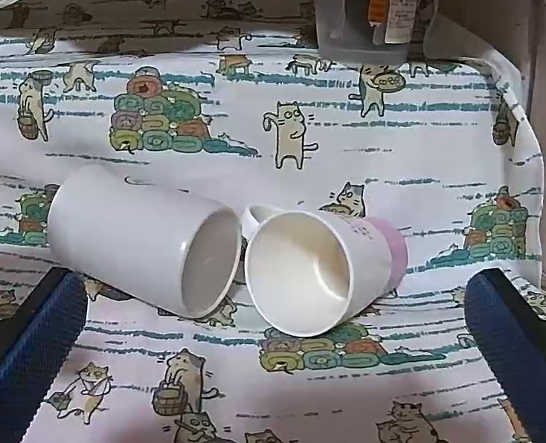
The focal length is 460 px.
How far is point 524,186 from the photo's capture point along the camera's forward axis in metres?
0.353

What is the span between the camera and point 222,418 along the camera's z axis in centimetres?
22.2

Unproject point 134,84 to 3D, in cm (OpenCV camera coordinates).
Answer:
(-10.3, -9.8, 31.4)

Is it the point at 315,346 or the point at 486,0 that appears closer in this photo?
the point at 315,346

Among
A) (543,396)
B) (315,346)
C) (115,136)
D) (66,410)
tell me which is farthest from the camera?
(115,136)

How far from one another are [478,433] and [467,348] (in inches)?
2.86

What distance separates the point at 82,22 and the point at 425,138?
1.172 ft

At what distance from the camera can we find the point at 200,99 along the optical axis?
1.068 ft

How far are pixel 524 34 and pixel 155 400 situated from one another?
39.4cm

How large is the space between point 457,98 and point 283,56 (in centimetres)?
14.8

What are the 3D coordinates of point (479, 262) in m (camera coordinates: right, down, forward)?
(0.185, 0.042, 0.384)

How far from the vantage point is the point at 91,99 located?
1.031 ft

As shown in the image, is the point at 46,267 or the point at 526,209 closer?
the point at 46,267

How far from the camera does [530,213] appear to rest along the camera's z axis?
1.155 feet

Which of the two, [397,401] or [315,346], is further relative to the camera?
[315,346]

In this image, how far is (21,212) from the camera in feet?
1.174

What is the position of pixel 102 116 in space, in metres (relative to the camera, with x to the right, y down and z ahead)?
(-0.128, -0.075, 0.319)

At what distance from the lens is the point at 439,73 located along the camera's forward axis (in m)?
0.336

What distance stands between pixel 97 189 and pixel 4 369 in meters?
0.229

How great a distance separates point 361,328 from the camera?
29.2cm

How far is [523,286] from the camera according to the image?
333 mm

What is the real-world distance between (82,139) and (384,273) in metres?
0.241

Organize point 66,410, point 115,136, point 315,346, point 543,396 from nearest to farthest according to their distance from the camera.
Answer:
point 543,396, point 66,410, point 315,346, point 115,136
